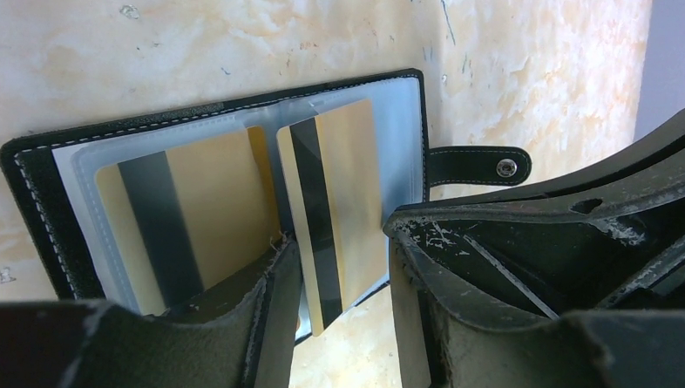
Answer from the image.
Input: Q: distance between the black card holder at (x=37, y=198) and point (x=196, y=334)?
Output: 8.2 cm.
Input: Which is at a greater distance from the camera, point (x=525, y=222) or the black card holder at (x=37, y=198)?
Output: Point (x=525, y=222).
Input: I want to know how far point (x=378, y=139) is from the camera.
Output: 16.5 cm.
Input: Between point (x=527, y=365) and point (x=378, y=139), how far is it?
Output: 13.0 cm.
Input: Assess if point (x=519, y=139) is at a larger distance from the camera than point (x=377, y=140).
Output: Yes.
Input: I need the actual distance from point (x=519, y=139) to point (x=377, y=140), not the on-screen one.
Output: 15.0 cm.
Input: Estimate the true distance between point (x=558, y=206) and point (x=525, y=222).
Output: 1.3 cm.
